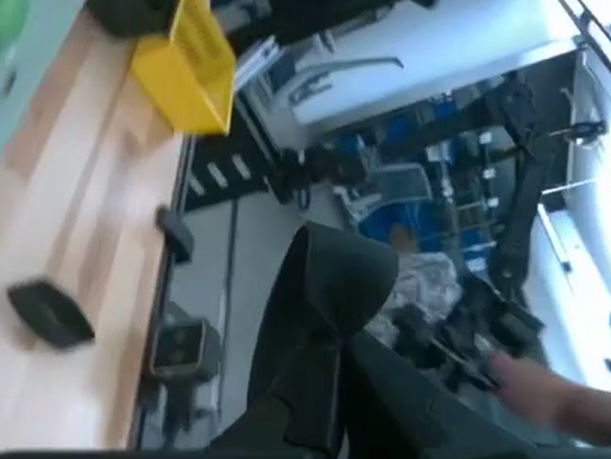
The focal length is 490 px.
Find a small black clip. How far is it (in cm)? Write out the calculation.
Location: (179, 237)
Opposite edges: (162, 206), (190, 261)
Size in pixels = √((190 − 162)² + (261 − 206)²) = 62 px
True size ≈ 6.1 cm
Depth = focal length × true size / size in pixels = 490 × 6.1 / 62 = 48.2 cm
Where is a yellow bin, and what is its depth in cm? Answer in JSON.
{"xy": [182, 67], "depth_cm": 46.3}
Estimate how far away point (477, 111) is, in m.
0.769
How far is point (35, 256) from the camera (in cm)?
30.8
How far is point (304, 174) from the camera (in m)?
0.813
